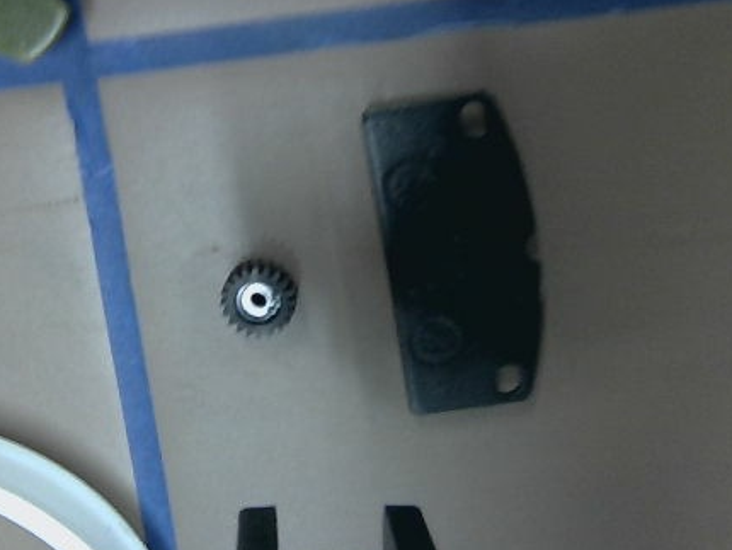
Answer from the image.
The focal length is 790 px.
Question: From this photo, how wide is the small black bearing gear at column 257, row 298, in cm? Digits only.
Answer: 2

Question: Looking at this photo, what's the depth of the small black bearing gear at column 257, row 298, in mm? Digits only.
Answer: 228

